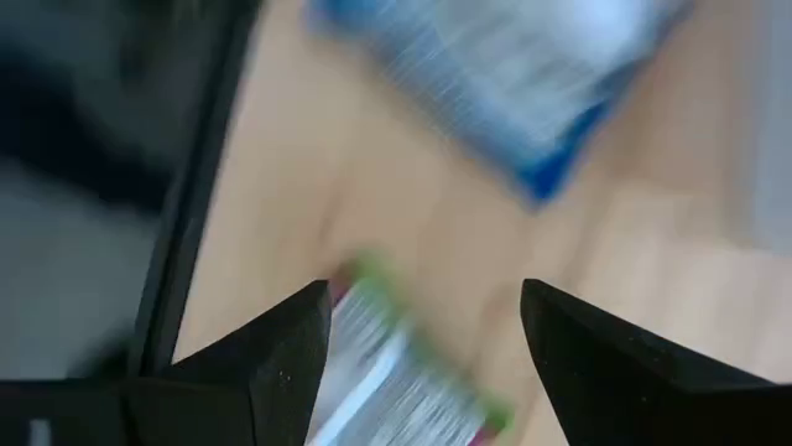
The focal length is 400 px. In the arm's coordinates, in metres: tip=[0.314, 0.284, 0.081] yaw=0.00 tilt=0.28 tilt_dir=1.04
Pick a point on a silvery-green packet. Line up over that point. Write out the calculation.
Silvery-green packet: pixel (396, 371)
Spot straight below the gripper: (389, 241)
Offset right in the picture ≈ 0.004 m
Offset up in the picture ≈ -0.068 m
Picture right, in the arm's axes = (cos(yaw), sin(yaw)) = (cos(0.00), sin(0.00)) = (1.000, 0.000)
Picture up, in the arm's axes = (-sin(yaw), cos(yaw)) = (0.000, 1.000)
Move = offset right * picture right + offset up * picture up = 0.004 * (1.000, 0.000) + (-0.068) * (0.000, 1.000) = (0.004, -0.068) m
Goal = tip + move = (0.314, 0.284) + (0.004, -0.068) = (0.318, 0.216) m
Distance to move = sqrt(0.004^2 + (-0.068)^2) = 0.068 m
Lined up to begin with (within 0.02 m)? 0.068 >= 0.02, so no
